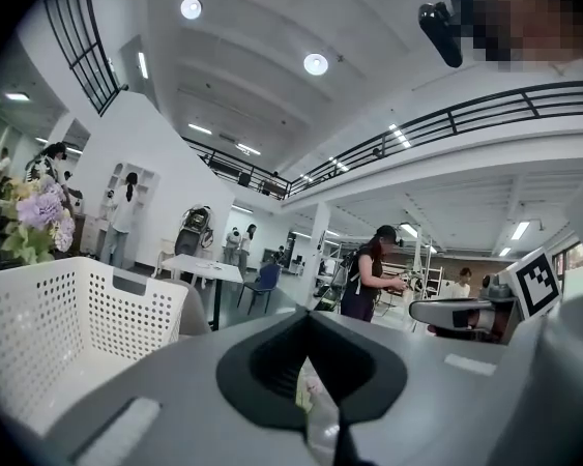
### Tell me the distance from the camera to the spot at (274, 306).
approx. 2.86 m

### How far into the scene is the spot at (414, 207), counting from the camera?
approx. 2.72 m

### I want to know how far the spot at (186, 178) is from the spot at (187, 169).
approx. 0.20 m

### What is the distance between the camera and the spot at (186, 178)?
approx. 2.86 m

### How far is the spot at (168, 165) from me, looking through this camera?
approx. 2.64 m

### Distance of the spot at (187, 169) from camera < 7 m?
yes

